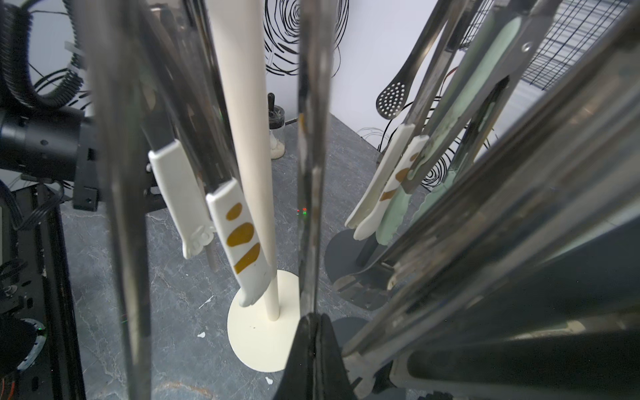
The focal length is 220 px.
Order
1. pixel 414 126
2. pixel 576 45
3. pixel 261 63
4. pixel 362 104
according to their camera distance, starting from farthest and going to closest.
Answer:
pixel 362 104 → pixel 576 45 → pixel 414 126 → pixel 261 63

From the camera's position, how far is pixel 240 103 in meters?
0.10

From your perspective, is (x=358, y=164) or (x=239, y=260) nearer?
(x=239, y=260)

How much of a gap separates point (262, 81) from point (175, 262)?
40.1 cm

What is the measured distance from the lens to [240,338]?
0.34 meters

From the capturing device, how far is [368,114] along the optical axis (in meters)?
0.68

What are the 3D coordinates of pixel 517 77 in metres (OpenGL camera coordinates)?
(0.138, 0.077, -0.151)

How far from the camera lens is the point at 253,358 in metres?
0.32

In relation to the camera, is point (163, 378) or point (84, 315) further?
point (84, 315)

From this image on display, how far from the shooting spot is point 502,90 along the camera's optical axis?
6.22 inches

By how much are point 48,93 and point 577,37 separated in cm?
60.6

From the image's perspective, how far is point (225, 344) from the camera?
33.2 centimetres

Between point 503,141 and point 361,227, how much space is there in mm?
179

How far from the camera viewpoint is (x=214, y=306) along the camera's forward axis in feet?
1.18

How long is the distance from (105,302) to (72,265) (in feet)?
0.31

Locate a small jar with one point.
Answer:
(277, 138)

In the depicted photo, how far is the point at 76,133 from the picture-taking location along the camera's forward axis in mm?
167

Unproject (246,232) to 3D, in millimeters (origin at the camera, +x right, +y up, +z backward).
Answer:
(-32, -15, -108)
